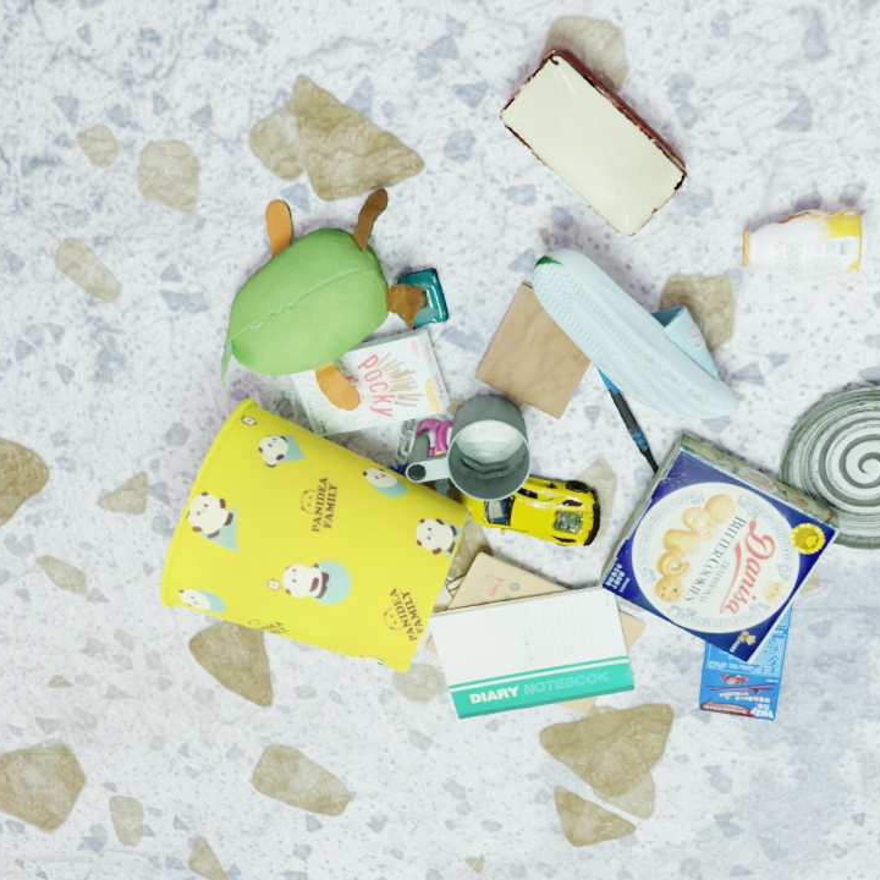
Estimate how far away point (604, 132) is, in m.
0.979
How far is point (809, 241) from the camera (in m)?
0.993
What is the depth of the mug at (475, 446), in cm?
113.5
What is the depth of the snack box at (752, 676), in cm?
122.7
